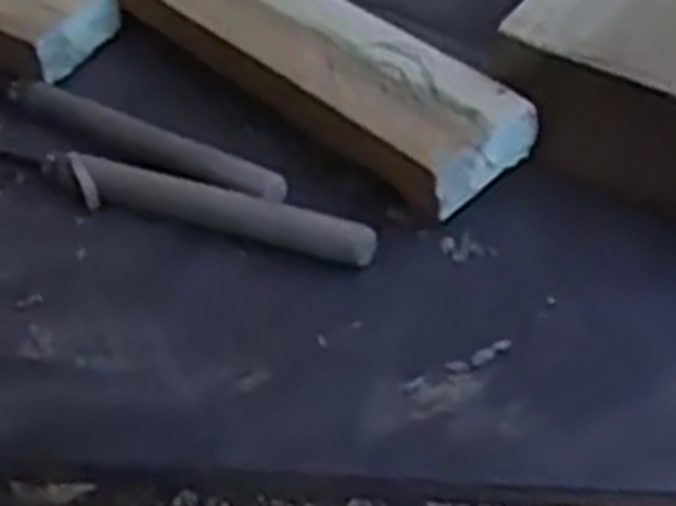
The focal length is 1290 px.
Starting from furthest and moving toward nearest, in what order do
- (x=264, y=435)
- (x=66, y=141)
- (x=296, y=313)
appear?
1. (x=66, y=141)
2. (x=296, y=313)
3. (x=264, y=435)

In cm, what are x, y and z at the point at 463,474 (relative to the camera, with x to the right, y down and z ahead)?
(3.0, 5.4, 31.5)

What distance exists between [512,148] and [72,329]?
135mm

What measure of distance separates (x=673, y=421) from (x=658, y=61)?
0.101 meters

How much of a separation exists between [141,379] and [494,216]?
113 millimetres

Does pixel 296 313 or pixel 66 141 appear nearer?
pixel 296 313

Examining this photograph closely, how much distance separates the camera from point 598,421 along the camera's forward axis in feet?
1.043

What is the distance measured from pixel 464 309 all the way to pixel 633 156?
0.219 feet

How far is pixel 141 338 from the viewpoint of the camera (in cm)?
35.8

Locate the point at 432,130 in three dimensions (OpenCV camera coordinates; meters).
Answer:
(0.027, -0.035, 0.364)

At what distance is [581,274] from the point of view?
36.0 centimetres

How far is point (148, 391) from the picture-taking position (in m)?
0.341

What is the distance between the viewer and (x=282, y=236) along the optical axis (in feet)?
1.226

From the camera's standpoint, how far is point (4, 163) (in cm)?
41.2

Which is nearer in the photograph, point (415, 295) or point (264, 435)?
point (264, 435)

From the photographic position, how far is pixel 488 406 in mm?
327

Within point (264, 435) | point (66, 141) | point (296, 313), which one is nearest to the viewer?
point (264, 435)

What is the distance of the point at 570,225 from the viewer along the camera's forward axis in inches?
14.72

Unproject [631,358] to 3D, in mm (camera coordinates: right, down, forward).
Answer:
(76, 28, 335)

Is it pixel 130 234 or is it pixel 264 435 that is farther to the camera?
pixel 130 234

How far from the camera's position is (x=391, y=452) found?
0.321 metres

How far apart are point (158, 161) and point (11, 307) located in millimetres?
62

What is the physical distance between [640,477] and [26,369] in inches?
6.39
